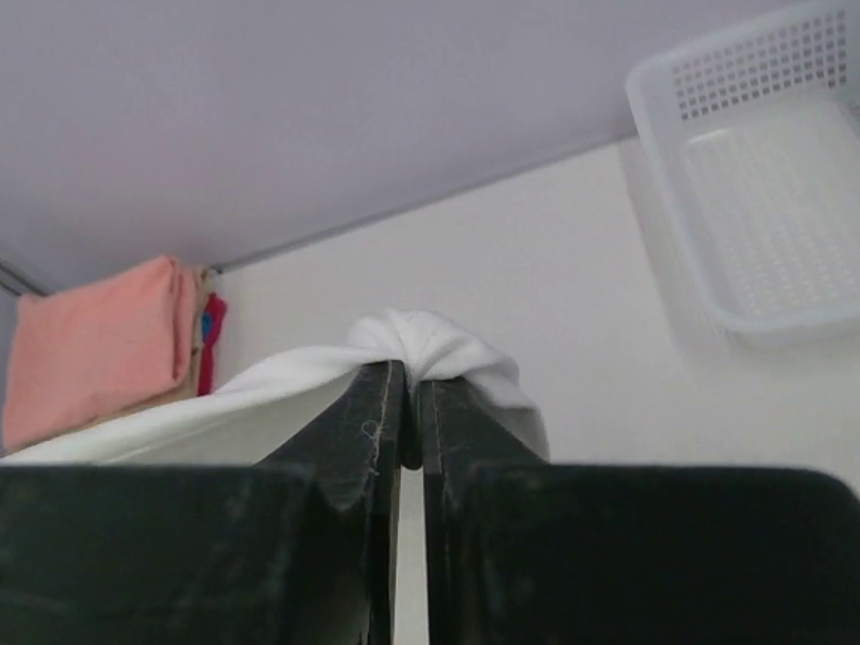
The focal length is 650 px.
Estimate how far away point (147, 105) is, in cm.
76.5
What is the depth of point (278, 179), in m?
0.855
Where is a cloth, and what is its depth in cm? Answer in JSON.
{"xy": [101, 344], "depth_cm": 80.6}
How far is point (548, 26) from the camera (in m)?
0.685
